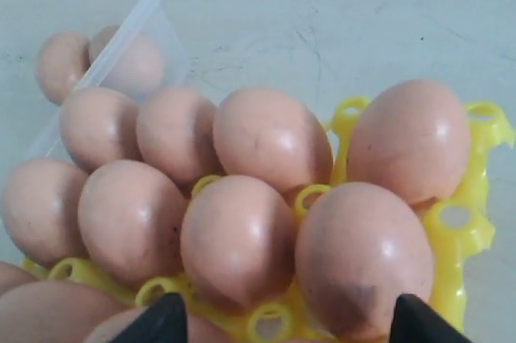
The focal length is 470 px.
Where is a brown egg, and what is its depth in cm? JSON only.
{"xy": [408, 148], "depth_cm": 15.7}
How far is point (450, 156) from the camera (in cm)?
15.8
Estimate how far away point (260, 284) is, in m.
0.150
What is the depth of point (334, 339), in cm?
14.0
